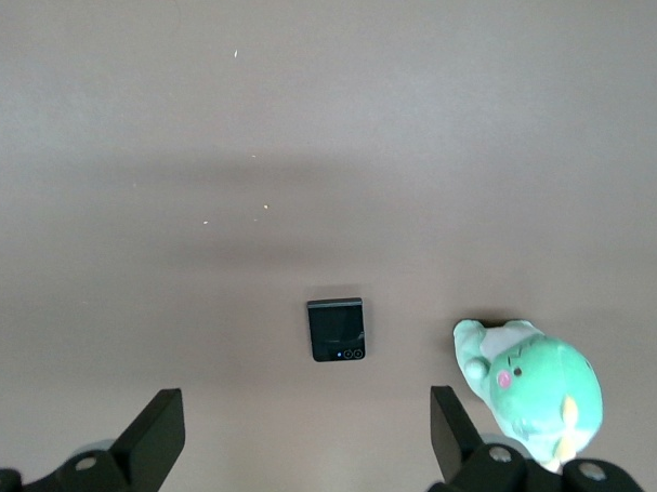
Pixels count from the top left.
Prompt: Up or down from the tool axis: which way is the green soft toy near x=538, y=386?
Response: Down

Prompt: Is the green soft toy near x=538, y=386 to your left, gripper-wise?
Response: No

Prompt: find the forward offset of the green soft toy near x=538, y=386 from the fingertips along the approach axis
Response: 8.3 in

